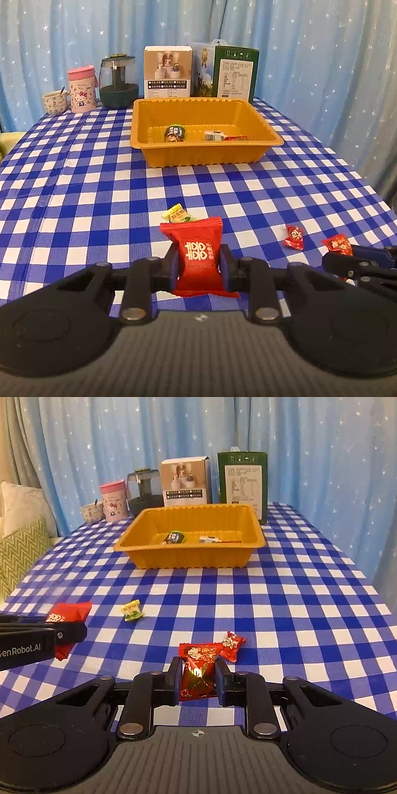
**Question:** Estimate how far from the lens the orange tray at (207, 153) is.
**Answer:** 394 millimeters.

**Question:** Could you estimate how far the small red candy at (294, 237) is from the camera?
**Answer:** 286 millimeters.

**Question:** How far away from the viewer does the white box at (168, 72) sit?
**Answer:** 561 millimeters.

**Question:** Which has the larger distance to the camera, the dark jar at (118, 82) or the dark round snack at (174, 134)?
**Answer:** The dark jar.

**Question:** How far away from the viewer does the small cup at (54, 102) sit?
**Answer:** 566 millimeters.

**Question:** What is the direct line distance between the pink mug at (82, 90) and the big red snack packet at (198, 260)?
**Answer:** 668 millimeters.

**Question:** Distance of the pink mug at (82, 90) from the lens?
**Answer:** 571 millimeters.

